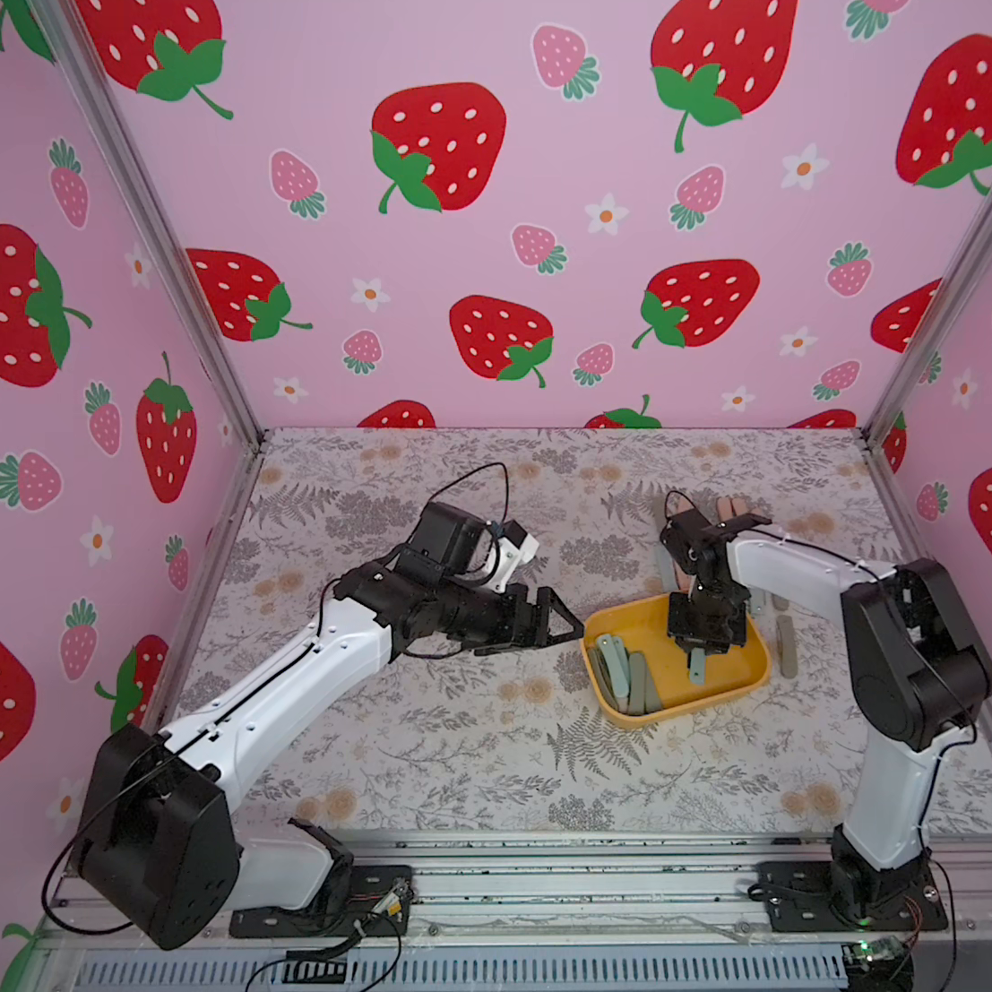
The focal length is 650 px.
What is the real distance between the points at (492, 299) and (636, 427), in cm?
37.8
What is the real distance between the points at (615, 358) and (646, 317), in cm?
9.5
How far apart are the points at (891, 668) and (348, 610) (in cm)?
44.0
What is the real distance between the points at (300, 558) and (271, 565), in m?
0.05
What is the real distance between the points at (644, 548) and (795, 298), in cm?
47.3
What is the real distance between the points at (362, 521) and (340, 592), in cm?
54.7
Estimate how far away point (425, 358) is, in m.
1.15
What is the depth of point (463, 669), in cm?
94.0
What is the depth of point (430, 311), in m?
1.08
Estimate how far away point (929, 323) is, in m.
1.07
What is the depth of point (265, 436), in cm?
125.7
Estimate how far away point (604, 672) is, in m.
0.91
